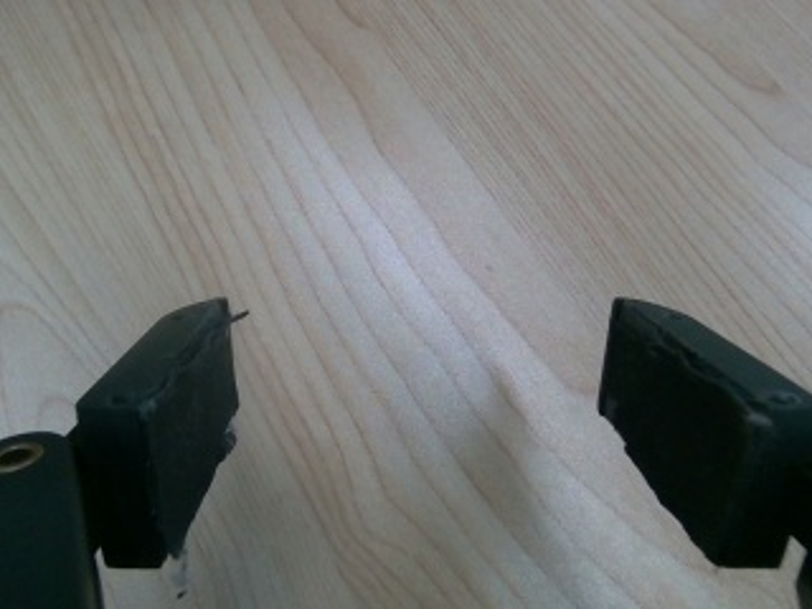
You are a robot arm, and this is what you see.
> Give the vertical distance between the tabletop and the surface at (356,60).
0 millimeters
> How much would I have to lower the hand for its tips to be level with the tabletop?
34 millimeters
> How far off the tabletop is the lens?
144 millimeters
